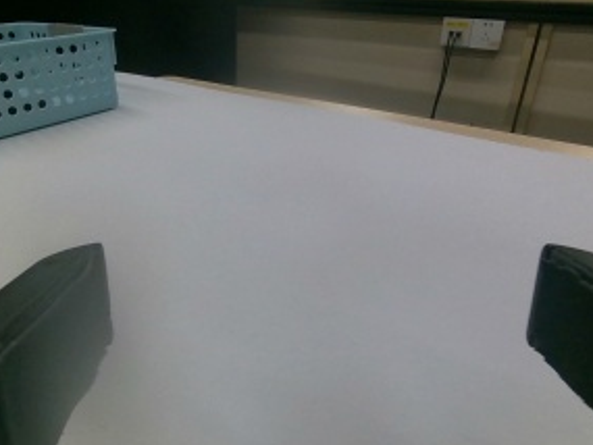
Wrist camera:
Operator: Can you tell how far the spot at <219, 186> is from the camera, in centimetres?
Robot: 33.3 cm
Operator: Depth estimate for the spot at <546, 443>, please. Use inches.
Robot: 6.3 in
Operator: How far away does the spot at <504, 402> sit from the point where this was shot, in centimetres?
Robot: 17.4 cm
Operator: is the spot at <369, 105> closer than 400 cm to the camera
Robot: Yep
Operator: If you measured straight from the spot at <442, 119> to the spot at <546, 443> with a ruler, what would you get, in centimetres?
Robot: 148.5 cm
